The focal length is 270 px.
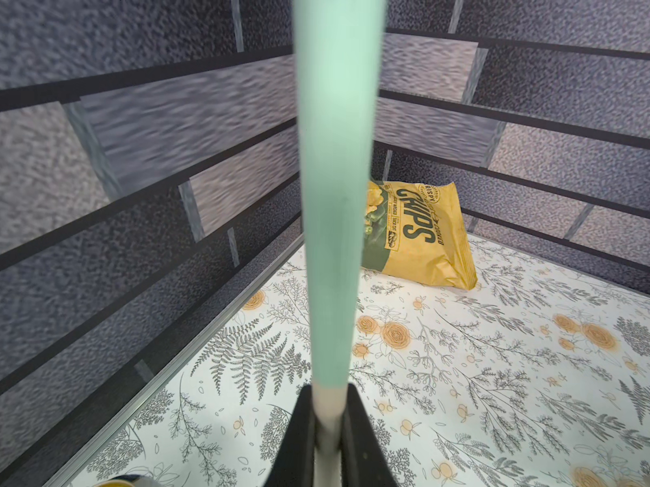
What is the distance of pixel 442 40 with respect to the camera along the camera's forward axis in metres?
0.443

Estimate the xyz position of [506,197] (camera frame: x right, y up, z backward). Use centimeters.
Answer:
(34.0, 8.2, -51.3)

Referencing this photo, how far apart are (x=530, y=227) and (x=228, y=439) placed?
22.99 inches

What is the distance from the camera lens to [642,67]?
0.354m

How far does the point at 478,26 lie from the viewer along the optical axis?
0.413 metres

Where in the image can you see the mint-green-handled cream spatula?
[335,211]

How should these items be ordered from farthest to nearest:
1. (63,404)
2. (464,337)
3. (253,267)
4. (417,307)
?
1. (253,267)
2. (417,307)
3. (464,337)
4. (63,404)

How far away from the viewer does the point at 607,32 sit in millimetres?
354

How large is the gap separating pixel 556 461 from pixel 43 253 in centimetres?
50.0

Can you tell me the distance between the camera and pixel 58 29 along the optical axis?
0.590ft

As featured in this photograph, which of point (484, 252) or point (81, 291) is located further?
point (484, 252)

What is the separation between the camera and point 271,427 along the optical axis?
28.9cm

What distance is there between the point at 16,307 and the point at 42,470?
0.180 meters

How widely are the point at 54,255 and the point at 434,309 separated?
0.433m

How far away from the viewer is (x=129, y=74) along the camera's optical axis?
222 mm

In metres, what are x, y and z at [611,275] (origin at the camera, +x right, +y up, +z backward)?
(0.514, -0.054, -0.491)

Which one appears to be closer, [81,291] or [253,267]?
[81,291]

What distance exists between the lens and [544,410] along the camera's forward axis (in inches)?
12.27
